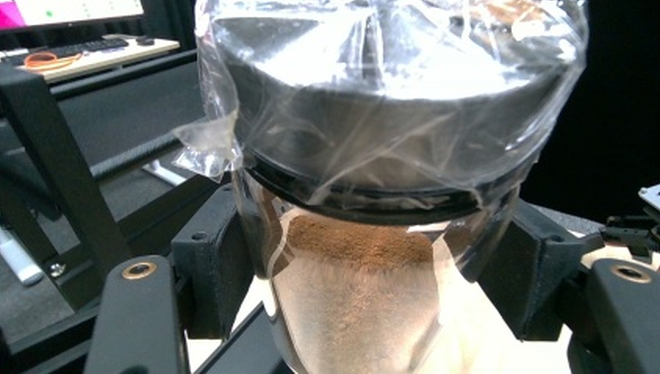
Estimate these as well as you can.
camera to pixel (604,188) distance pls
Round it. -> 59 cm.
closer to camera: pixel (130,53) or pixel (599,274)? -> Pixel (599,274).
Estimate the distance from the camera to pixel (258,354). Round it. -> 38 cm.
How far away does pixel (271,357) sit from the point where this was shot? Round it. -> 38 cm.
Camera-to-pixel (215,330) range? Round it. -> 8 cm.
Depth of pixel (86,44) from the viewer? Round it. -> 152 cm.
